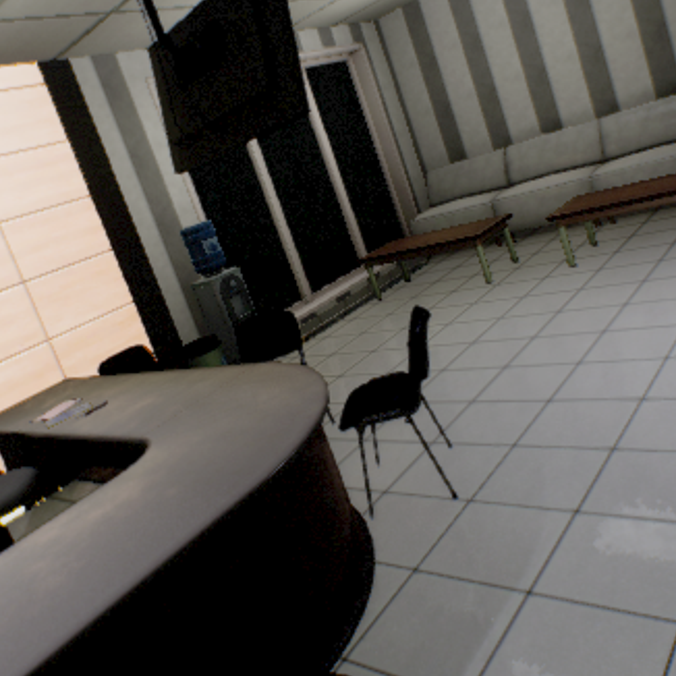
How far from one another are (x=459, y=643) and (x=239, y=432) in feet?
3.63

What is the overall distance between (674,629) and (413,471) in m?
1.61

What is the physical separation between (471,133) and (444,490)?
656 cm

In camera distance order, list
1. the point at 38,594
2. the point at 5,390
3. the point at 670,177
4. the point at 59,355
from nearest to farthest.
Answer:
the point at 38,594 < the point at 5,390 < the point at 59,355 < the point at 670,177

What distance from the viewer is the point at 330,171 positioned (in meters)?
8.21

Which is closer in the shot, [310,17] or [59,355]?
[59,355]

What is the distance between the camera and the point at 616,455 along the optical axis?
10.4 feet

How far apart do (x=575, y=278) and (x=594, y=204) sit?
73cm

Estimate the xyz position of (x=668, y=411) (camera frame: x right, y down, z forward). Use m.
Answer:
(1.60, 0.34, 3.37)

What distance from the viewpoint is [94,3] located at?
4.42m

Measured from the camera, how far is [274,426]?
8.79ft

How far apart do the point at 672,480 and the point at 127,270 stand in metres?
4.54

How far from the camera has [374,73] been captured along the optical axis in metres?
8.82

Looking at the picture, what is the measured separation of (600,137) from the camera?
772 centimetres

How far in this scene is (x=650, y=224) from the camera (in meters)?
6.86

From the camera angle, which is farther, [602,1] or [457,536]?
[602,1]

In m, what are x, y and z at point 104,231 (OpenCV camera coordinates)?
(-2.07, -0.96, 5.68)

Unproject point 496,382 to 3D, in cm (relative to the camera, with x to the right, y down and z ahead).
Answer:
(101, 27, 439)

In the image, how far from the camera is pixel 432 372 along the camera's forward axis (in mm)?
4954

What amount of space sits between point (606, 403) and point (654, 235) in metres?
3.47

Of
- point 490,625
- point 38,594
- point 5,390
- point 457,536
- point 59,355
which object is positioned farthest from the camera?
point 59,355

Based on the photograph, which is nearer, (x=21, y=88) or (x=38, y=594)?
(x=38, y=594)

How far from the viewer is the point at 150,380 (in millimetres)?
4195
